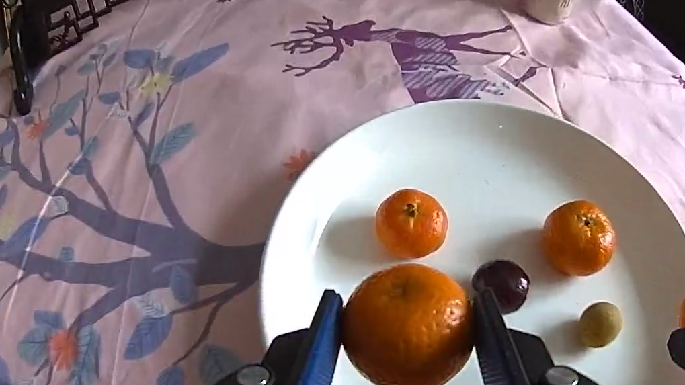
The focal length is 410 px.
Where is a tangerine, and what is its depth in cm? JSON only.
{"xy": [407, 327], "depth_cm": 10.6}
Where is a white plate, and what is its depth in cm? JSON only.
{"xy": [473, 144], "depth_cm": 27.4}
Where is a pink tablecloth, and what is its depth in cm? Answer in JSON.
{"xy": [137, 144], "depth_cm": 26.6}
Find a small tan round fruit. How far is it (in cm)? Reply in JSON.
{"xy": [599, 324], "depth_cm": 19.3}
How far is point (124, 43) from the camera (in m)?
0.34
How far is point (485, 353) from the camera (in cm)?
10.3
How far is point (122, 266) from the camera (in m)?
0.21
